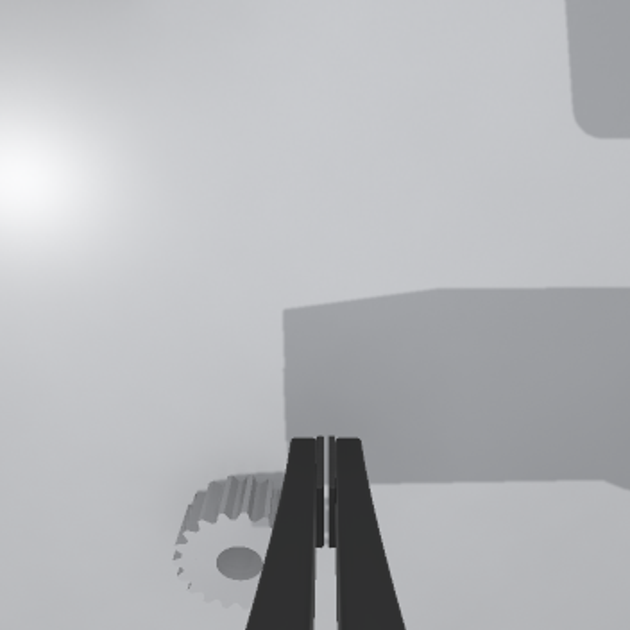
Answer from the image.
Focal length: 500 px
Let me know the depth of point (618, 604). (in cm) Leave out the unit.

16.4

dist point (367, 149) to the gear near (222, 528) (cm)? Leave out the unit.

10.3

Quick sanity check: point (496, 442) more than 10 centimetres out from the camera? True or false?

True

point (36, 244) vs point (550, 450), which is further away

point (550, 450)

How much distance separates the camera from the gear near (222, 528) (cm)? Leave out the unit.

13.1

I'd like the distance from the camera to point (367, 149). (in cm) Leave out the unit.

11.3

Is distance camera to point (263, 426) smaller than 20 centimetres? True or false?

True

